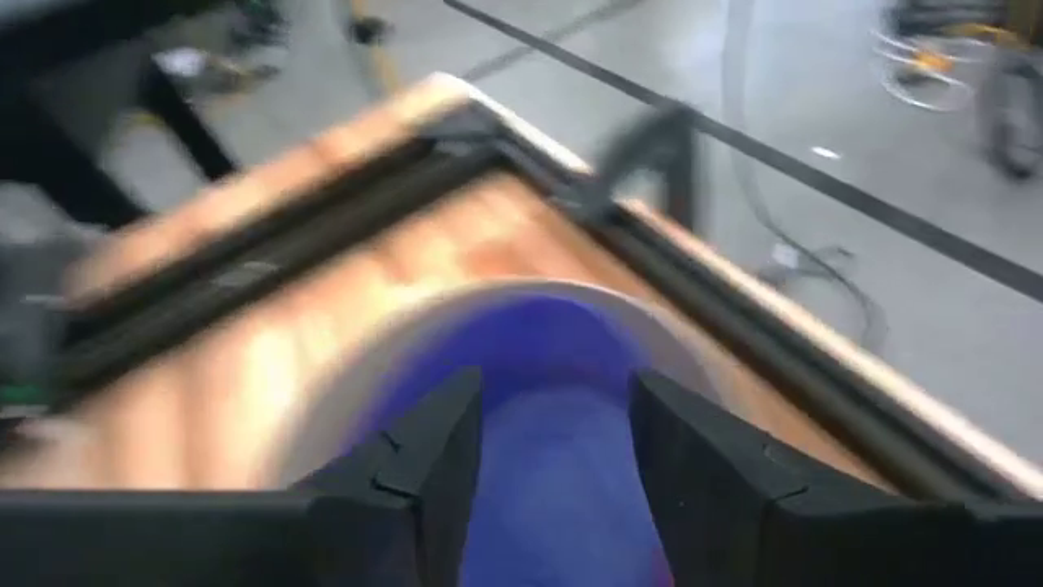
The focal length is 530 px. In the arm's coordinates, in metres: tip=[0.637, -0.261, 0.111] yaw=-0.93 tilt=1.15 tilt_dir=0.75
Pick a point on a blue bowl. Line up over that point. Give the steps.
Blue bowl: at (546, 353)
Spot straight below the gripper: (612, 527)
Gap right in the picture ~ -0.015 m
Gap up in the picture ~ 0.056 m
Picture right, in the arm's axes = (cos(yaw), sin(yaw)) = (cos(-0.93), sin(-0.93)) = (0.598, -0.802)
Picture up, in the arm's axes = (-sin(yaw), cos(yaw)) = (0.802, 0.598)
Move = gap right * picture right + gap up * picture up = -0.015 * (0.598, -0.802) + 0.056 * (0.802, 0.598) = (0.036, 0.046) m
Target = tip + move = (0.637, -0.261) + (0.036, 0.046) = (0.673, -0.215) m
Length of the move = sqrt(0.036**2 + 0.046**2) = 0.058 m
Lined up to begin with (within 0.02 m)? 0.058 >= 0.02, so no
